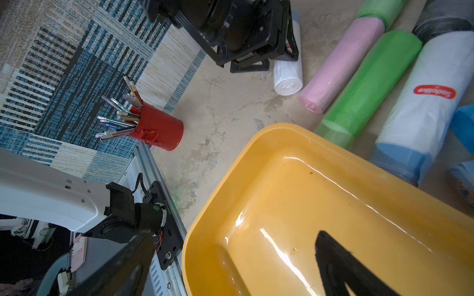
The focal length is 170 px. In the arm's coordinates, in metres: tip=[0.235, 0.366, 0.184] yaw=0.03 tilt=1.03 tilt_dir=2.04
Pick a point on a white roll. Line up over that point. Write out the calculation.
White roll: pixel (417, 123)
Where the gripper would land: (308, 234)
Offset right in the picture ≈ 0.126 m
Offset up in the picture ≈ 0.093 m
Picture right, in the arm's axes = (cos(yaw), sin(yaw)) = (cos(0.03), sin(0.03)) = (1.000, 0.030)
Picture up, in the arm's axes = (-sin(yaw), cos(yaw)) = (-0.030, 1.000)
Move = offset right * picture right + offset up * picture up = 0.126 * (1.000, 0.030) + 0.093 * (-0.030, 1.000) = (0.123, 0.097) m
Goal = tip + move = (0.235, 0.366) + (0.123, 0.097) = (0.358, 0.463) m
Distance to move = sqrt(0.123^2 + 0.097^2) = 0.157 m
Lined up before moving (within 0.02 m)? 0.157 >= 0.02, so no
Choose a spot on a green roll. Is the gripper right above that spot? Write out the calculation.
Green roll: pixel (389, 59)
Where the gripper would land: (308, 234)
Offset right in the picture ≈ 0.129 m
Offset up in the picture ≈ 0.177 m
Picture right, in the arm's axes = (cos(yaw), sin(yaw)) = (cos(0.03), sin(0.03)) = (1.000, 0.030)
Picture up, in the arm's axes = (-sin(yaw), cos(yaw)) = (-0.030, 1.000)
Move = offset right * picture right + offset up * picture up = 0.129 * (1.000, 0.030) + 0.177 * (-0.030, 1.000) = (0.124, 0.181) m
Goal = tip + move = (0.235, 0.366) + (0.124, 0.181) = (0.359, 0.547) m
Distance to move = sqrt(0.124^2 + 0.181^2) = 0.219 m
Lined up (within 0.02 m)? 0.219 >= 0.02, so no
